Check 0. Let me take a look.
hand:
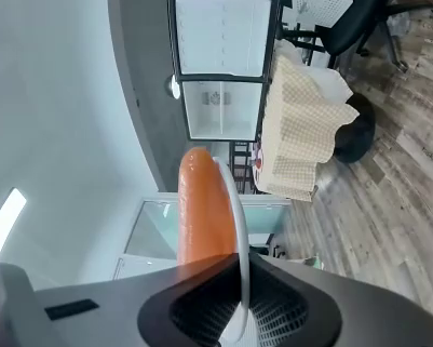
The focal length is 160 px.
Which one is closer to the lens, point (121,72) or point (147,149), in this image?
Pretty sure it's point (121,72).
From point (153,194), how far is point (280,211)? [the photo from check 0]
Roughly 196cm in a straight line.
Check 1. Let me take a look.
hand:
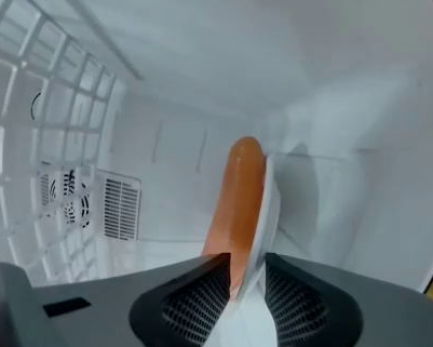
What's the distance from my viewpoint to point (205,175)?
Approximately 19cm.
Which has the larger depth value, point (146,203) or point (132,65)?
point (146,203)
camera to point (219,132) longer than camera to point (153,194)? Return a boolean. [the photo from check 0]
False
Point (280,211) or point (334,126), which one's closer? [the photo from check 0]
Looks like point (334,126).
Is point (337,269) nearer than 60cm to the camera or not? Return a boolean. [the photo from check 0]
False
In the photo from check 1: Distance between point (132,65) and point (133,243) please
It's about 21cm.
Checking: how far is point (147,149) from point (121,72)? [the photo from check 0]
~100cm
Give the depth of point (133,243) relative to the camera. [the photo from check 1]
20cm from the camera.
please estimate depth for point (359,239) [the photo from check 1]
About 6cm.
